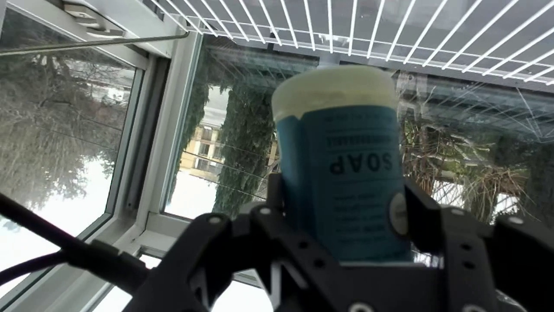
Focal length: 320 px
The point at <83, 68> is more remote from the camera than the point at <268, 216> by 30 centimeters.
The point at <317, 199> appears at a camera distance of 13 centimeters.
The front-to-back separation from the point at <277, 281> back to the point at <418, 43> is 27 centimeters.
